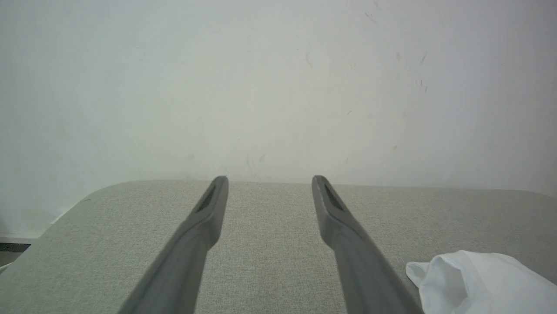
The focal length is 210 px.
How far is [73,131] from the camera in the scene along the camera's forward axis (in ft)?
1.833

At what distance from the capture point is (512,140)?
0.607 meters

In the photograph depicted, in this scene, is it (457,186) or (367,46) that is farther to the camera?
(457,186)

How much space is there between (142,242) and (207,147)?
13.89 inches

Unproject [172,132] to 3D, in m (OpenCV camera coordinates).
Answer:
(-0.282, -0.091, 0.569)

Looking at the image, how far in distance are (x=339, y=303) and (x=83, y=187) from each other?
2.589ft

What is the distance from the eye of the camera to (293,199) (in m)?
0.383

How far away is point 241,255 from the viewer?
0.261m

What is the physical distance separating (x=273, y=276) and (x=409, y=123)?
55.3cm

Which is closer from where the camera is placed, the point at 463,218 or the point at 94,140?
the point at 463,218

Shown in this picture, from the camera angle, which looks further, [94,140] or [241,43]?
[94,140]

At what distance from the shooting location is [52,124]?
548 mm

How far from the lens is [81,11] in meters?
0.440

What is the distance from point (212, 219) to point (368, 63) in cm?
55.9

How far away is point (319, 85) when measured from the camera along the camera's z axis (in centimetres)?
52.6

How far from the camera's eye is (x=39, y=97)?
20.31 inches

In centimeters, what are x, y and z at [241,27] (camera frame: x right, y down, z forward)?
(-8.0, -31.0, 46.9)

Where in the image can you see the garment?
[478,283]
